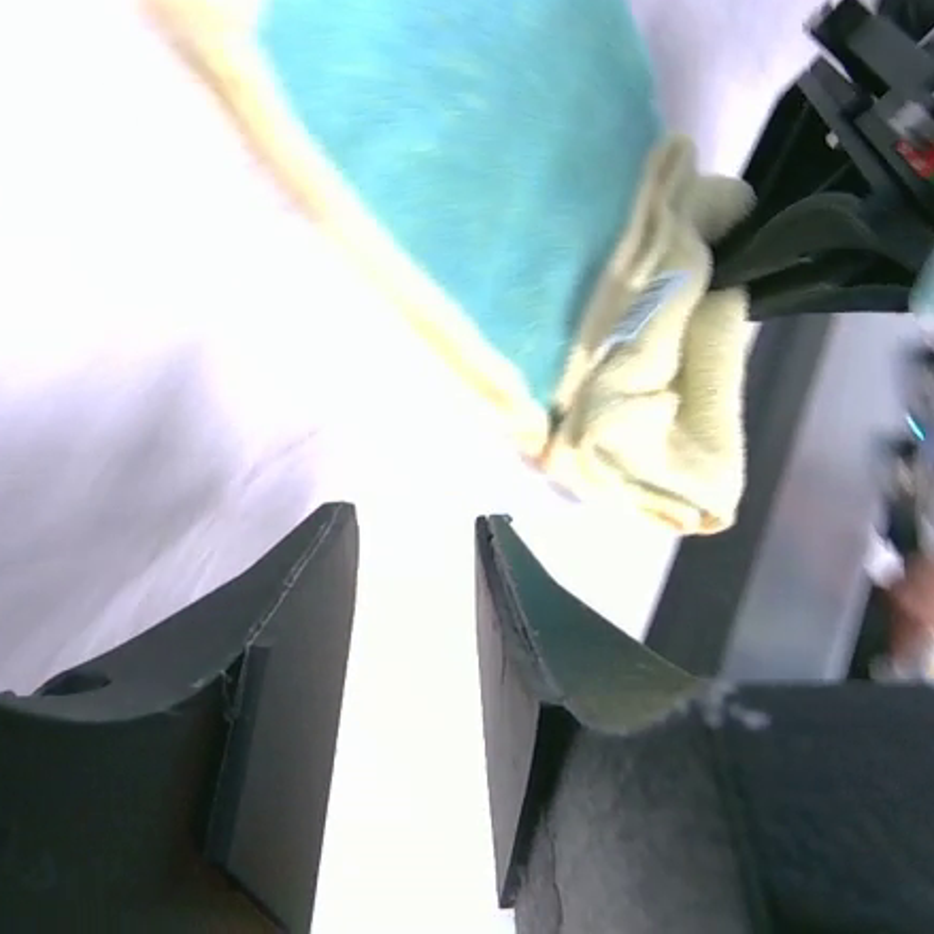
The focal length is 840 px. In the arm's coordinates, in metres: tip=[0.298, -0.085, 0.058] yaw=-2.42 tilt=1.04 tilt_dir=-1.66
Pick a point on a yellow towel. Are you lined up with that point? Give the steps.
Yellow towel: pixel (649, 392)
Going straight down, the gripper lands at: (249, 479)
Offset right in the image ≈ 0.140 m
Offset up in the image ≈ 0.000 m
Image right, in the arm's axes = (cos(yaw), sin(yaw)) = (cos(-2.42), sin(-2.42)) = (-0.751, -0.661)
Image up, in the arm's axes = (-sin(yaw), cos(yaw)) = (0.661, -0.751)
Move = offset right × image right + offset up × image up = 0.140 × (-0.751, -0.661) + 0.000 × (0.661, -0.751) = (-0.105, -0.093) m
Target = tip + move = (0.298, -0.085) + (-0.105, -0.093) = (0.193, -0.178) m
Distance to move = √((-0.105)² + (-0.093)²) = 0.140 m
Lined up (within 0.02 m)? 0.140 ≥ 0.02, so no
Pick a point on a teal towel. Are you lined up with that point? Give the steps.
Teal towel: pixel (460, 60)
Going straight down, the gripper lands at: (249, 479)
Offset right in the image ≈ 0.073 m
Offset up in the image ≈ 0.093 m
Image right, in the arm's axes = (cos(yaw), sin(yaw)) = (cos(-2.42), sin(-2.42)) = (-0.751, -0.661)
Image up, in the arm's axes = (-sin(yaw), cos(yaw)) = (0.661, -0.751)
Move = offset right × image right + offset up × image up = 0.073 × (-0.751, -0.661) + 0.093 × (0.661, -0.751) = (0.007, -0.118) m
Target = tip + move = (0.298, -0.085) + (0.007, -0.118) = (0.305, -0.203) m
Distance to move = √(0.007² + (-0.118)²) = 0.118 m
Lined up (within 0.02 m)? 0.118 ≥ 0.02, so no
